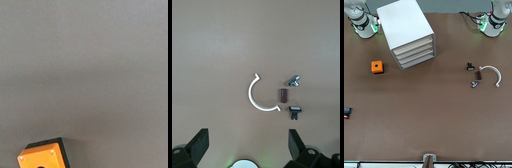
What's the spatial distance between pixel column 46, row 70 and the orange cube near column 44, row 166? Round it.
about 7 inches

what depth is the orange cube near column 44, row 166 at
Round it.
about 25 inches

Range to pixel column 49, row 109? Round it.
about 26 inches

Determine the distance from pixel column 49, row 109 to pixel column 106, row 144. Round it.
about 5 inches

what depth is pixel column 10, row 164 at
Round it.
about 28 inches

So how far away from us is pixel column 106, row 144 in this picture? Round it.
about 26 inches

